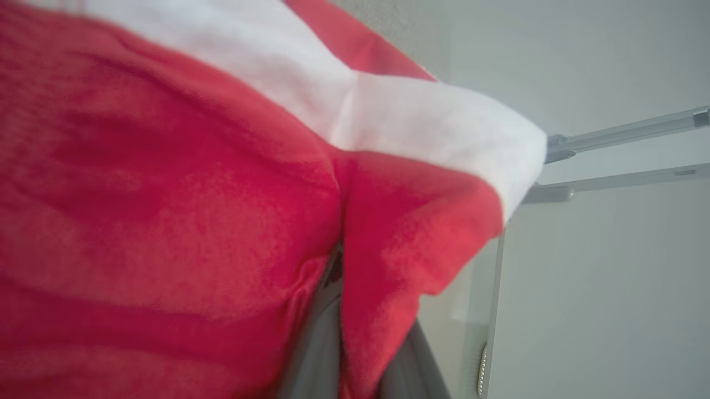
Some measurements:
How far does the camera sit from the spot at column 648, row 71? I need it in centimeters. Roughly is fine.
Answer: 43 centimeters.
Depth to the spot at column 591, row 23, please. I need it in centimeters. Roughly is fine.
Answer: 40 centimeters.
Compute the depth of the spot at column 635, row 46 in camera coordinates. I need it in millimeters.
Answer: 401 millimeters.
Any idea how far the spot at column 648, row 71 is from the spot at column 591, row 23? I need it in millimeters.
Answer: 140 millimeters.
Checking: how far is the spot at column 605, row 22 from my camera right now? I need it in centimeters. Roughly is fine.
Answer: 39 centimeters.
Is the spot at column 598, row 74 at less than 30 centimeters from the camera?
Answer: No.
